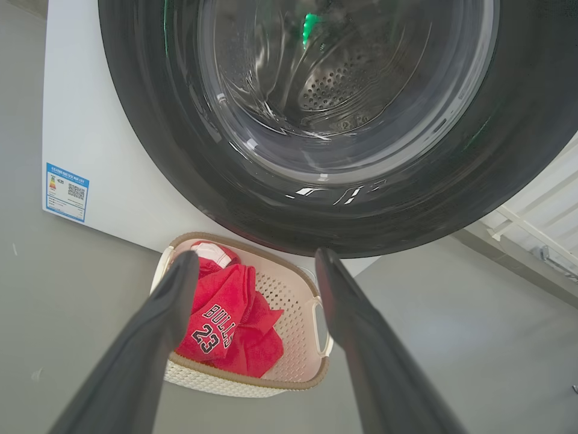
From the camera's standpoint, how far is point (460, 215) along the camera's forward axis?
0.376 meters

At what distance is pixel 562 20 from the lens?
0.292m

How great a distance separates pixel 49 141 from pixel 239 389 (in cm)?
45.5

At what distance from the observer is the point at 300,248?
16.64 inches

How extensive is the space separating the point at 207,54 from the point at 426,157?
300 millimetres

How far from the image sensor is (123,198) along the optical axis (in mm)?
472

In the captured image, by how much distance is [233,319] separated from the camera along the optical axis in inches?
15.94

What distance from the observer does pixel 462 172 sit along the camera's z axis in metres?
0.371

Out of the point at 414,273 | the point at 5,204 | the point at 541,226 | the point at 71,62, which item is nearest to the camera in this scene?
the point at 71,62

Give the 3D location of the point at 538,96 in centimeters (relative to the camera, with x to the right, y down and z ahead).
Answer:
(25.7, -12.5, 31.9)

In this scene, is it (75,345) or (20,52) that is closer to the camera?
(75,345)

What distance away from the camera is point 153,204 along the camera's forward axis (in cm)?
48.0

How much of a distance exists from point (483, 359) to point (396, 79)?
98.3 centimetres

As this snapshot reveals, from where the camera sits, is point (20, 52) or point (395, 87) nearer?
point (395, 87)

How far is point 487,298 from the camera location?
50.98 inches

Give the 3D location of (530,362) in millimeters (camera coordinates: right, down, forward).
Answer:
(863, 522, 1130)

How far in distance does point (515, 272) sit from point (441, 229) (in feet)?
5.176

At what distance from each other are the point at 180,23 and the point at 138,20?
4.2cm

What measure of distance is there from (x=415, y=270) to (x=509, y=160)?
34.69 inches

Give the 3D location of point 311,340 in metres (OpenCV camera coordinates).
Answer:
(0.038, 0.214, 0.524)

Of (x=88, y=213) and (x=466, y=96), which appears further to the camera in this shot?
(x=88, y=213)

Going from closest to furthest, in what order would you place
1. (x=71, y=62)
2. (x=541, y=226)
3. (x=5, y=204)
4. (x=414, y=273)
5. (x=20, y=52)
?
(x=71, y=62) → (x=5, y=204) → (x=20, y=52) → (x=414, y=273) → (x=541, y=226)

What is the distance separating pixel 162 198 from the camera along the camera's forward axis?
473 mm
